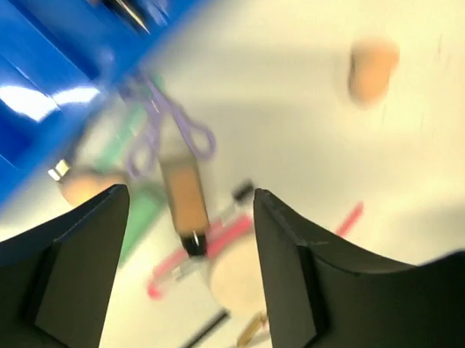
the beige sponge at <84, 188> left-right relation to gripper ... left
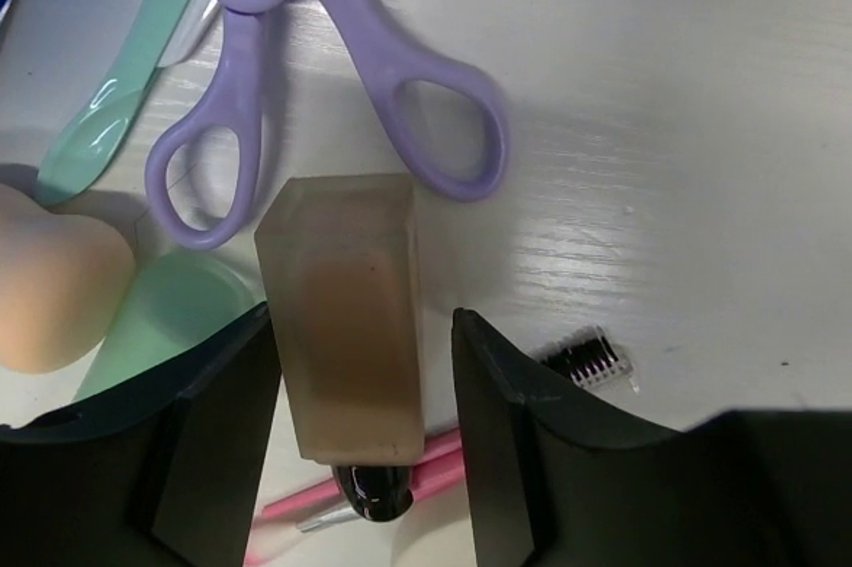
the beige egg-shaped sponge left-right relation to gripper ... left
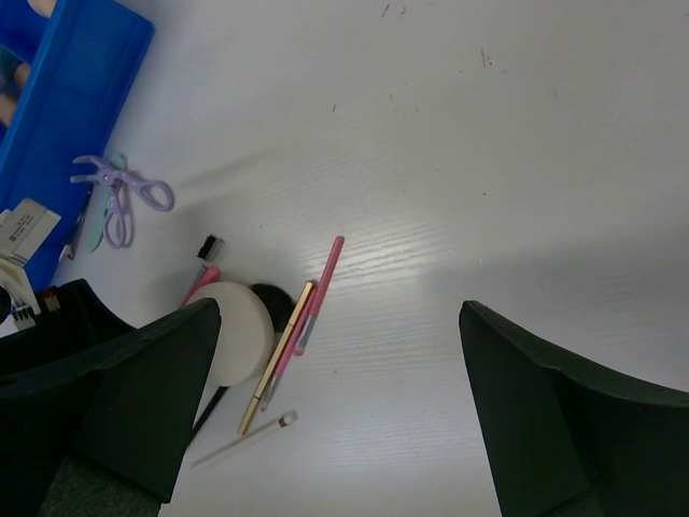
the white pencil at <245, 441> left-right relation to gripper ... left
